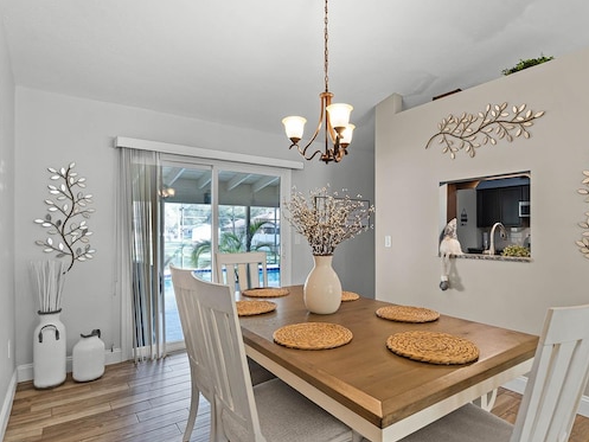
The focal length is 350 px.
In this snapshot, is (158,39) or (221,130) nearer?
(158,39)

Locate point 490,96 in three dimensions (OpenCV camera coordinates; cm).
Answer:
(155, -98, 272)

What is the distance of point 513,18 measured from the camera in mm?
2479

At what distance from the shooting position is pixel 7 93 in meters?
2.56

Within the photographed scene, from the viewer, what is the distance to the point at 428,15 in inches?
97.8

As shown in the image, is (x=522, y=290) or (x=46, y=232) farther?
(x=46, y=232)

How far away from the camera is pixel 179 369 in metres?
3.09

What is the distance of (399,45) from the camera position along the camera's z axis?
2796mm

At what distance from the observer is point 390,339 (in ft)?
4.30

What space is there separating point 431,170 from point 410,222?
522mm

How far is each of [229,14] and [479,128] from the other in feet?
6.71

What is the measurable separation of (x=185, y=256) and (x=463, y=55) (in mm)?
3168

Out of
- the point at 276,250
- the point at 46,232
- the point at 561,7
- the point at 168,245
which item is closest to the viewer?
the point at 561,7

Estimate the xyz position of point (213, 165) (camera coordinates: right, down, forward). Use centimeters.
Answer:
(-84, -58, 381)

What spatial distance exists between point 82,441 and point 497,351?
2.22m

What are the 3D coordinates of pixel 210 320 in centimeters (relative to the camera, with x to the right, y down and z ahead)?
(-29, 35, 125)

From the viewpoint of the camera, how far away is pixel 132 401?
2.50 m

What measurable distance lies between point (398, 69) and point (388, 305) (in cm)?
219

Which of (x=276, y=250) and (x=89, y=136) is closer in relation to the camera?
(x=89, y=136)

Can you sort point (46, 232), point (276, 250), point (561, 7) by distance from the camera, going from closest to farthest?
point (561, 7), point (46, 232), point (276, 250)

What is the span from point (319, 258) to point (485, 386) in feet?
2.95

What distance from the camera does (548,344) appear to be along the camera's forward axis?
0.78 meters

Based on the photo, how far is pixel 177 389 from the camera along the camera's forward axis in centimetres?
268
